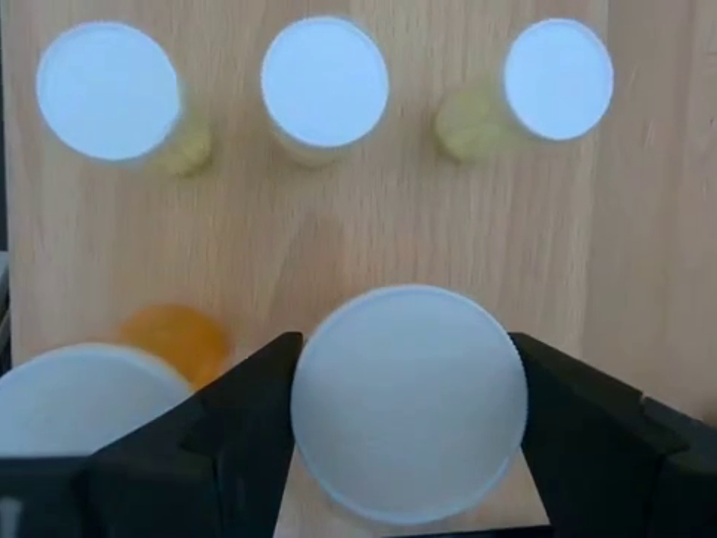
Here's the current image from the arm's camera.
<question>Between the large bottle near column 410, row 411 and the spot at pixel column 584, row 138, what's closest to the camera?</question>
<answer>the large bottle near column 410, row 411</answer>
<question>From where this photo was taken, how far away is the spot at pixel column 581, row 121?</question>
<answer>10.7 cm</answer>
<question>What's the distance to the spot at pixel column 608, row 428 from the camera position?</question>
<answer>7.2 cm</answer>
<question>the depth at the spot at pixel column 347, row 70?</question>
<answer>9.9 cm</answer>
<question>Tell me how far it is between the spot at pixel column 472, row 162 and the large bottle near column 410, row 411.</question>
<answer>10.3 cm</answer>
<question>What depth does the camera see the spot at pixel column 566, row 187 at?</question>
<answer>17.3 cm</answer>
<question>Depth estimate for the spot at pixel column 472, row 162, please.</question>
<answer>16.6 cm</answer>
